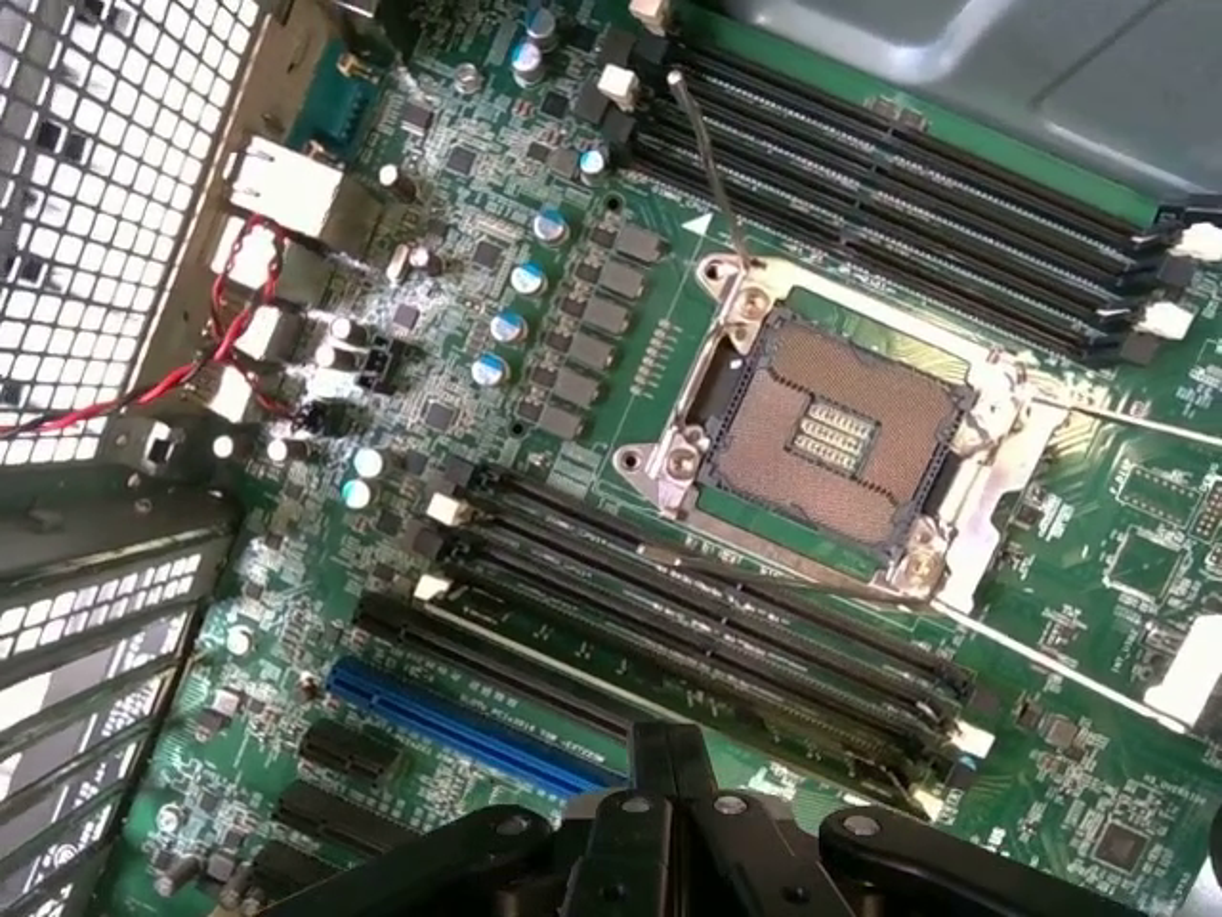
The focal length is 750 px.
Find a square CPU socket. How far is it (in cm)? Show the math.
Pixel: (833, 430)
Opposite edges: (736, 393), (934, 477)
Apparent span = sqrt((934 - 736)^2 + (477 - 393)^2) = 215 px
Physical span: about 5.8 cm
Depth = focal length * physical span / apparent span = 750 * 5.8 / 215 = 20.2 cm
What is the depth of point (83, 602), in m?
0.160
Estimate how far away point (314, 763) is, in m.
0.210
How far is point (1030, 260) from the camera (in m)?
0.198
